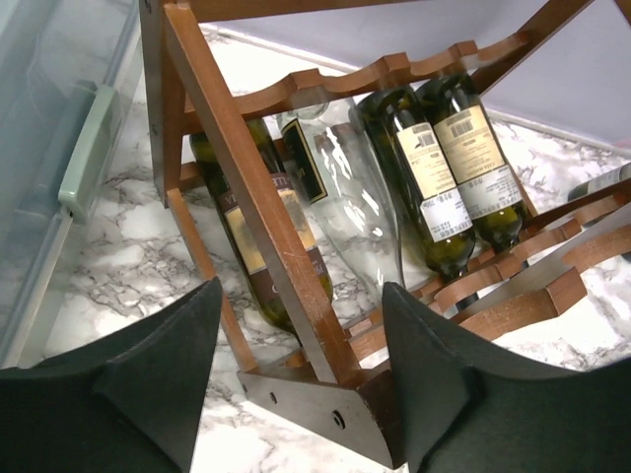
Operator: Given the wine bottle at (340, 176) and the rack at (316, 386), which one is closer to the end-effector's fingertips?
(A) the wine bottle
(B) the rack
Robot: B
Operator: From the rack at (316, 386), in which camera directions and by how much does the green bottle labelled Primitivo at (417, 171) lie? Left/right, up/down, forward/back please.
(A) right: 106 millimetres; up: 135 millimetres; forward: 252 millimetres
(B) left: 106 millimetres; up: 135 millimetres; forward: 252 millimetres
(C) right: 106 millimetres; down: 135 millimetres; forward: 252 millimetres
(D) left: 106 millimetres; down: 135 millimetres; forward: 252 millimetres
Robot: A
